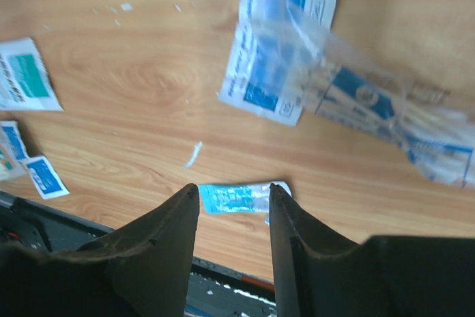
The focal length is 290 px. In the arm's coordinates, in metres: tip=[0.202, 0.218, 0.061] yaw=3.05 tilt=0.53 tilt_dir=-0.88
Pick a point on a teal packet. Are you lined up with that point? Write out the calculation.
Teal packet: pixel (5, 63)
Where the gripper would land: (263, 148)
Offset right in the image: about -0.234 m
Offset up in the image: about 0.039 m
Image right, in the arm's axes = (cos(yaw), sin(yaw)) = (cos(3.05), sin(3.05)) = (-0.996, 0.091)
Image up, in the arm's axes = (-sin(yaw), cos(yaw)) = (-0.091, -0.996)
Move = offset right * image right + offset up * image up = -0.234 * (-0.996, 0.091) + 0.039 * (-0.091, -0.996) = (0.230, -0.060) m
Target = tip + move = (0.202, 0.218) + (0.230, -0.060) = (0.432, 0.158) m
Length of the move = sqrt(0.230^2 + (-0.060)^2) = 0.238 m
Lined up (within 0.02 m)? 0.238 >= 0.02, so no
